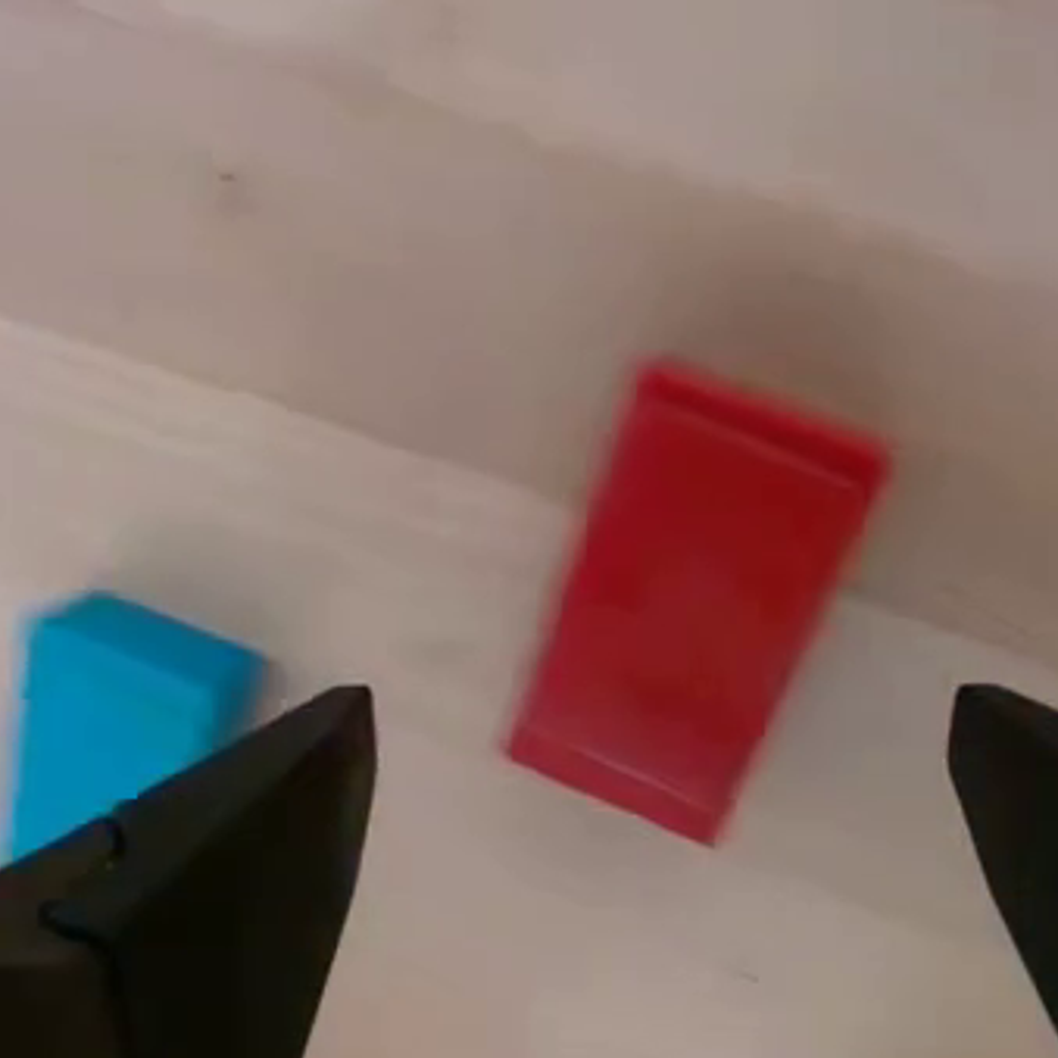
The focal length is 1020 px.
Judging from the image, how far is the red block seen at x=744, y=482 from the blue block seen at x=138, y=688?
Answer:
100 millimeters
Can you estimate how wide the red block seen at x=744, y=482 actually is?
Answer:
32 millimeters
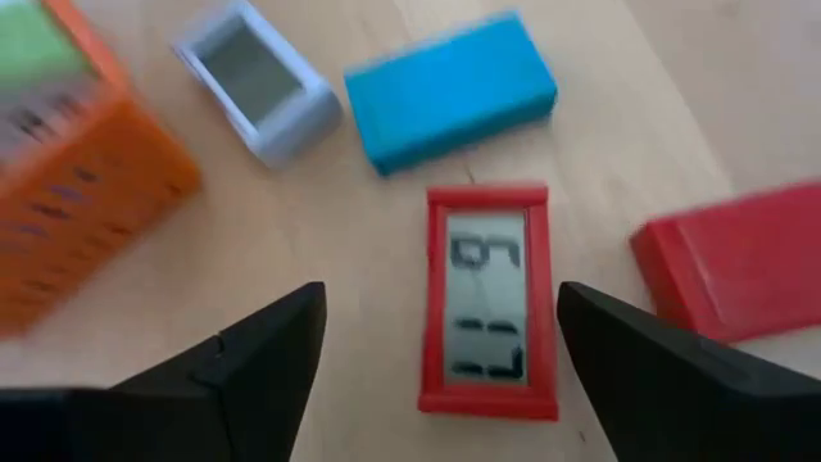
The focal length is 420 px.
Judging from the image, how far is the blue block seen at x=466, y=87 from the red block seen at x=727, y=256?
Answer:
84 millimeters
Can you estimate how wide the blue block seen at x=466, y=87 actually is?
Answer:
36 millimeters
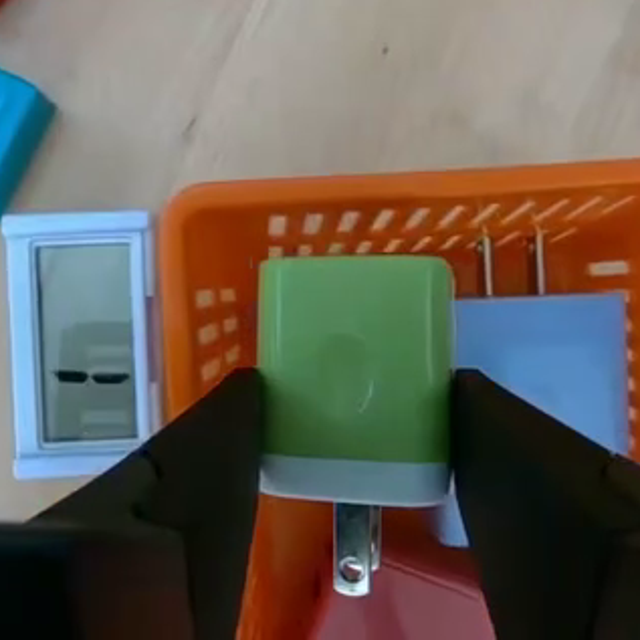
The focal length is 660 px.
Judging from the image, how far is the small display seen at x=85, y=293 from the green block seen at x=354, y=309?
Answer:
81 millimeters
Can you estimate how wide the green block seen at x=354, y=309 actually is?
Answer:
28 millimeters
